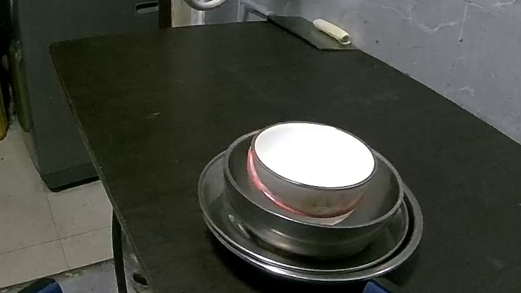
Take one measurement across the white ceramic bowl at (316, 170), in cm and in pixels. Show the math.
Actual span ~ 8.4 cm
Opposite edges: (254, 138), (363, 193)
Span in pixels = sqrt((363 - 254)**2 + (193 - 138)**2) = 122 px
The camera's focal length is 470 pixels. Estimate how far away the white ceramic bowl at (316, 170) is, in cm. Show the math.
Depth = focal length * actual span / span in pixels = 470 * 8.4 / 122 = 32.4 cm
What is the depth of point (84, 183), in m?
1.645
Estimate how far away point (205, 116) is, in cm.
51.0
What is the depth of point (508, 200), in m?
0.396
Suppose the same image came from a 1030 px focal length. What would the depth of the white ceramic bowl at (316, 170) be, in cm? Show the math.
Depth = focal length * actual span / span in pixels = 1030 * 8.4 / 122 = 70.9 cm
